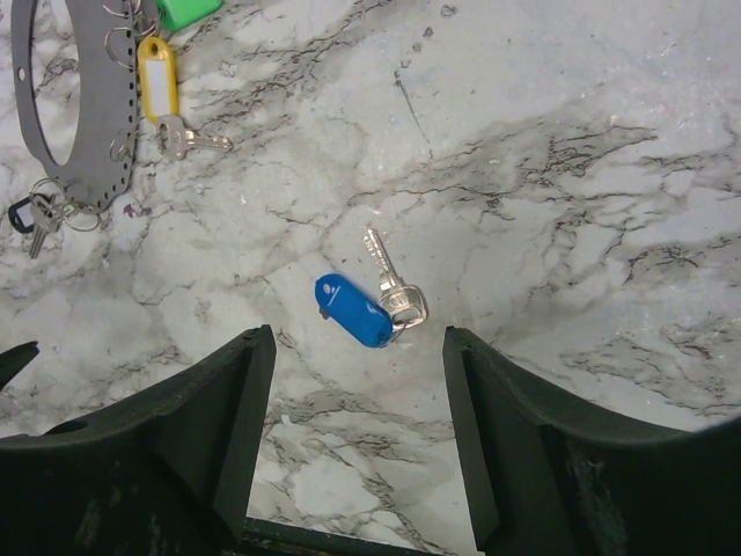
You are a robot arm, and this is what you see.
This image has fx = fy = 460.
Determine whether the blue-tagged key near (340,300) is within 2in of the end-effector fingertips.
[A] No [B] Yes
A
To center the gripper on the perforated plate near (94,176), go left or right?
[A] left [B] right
A
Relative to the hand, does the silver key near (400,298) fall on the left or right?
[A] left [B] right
B
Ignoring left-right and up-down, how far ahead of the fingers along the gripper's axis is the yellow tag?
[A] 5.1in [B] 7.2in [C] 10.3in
B
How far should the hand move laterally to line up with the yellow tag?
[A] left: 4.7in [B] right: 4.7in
A
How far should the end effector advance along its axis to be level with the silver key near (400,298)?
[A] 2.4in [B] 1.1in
A
